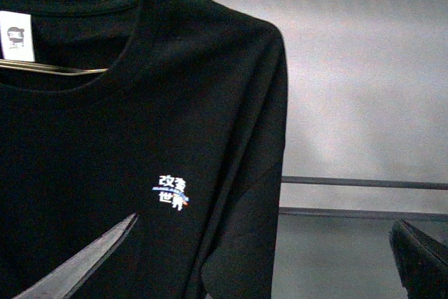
**camera image wise should i go up or down to be aiming at the white tag**
up

**Along the viewing direction, how far away is the white tag (inches)?**
approx. 9.6 inches

**how far left or right do the fingers have to go to be in line with the white tag
Answer in inches.**
left: 7.3 inches

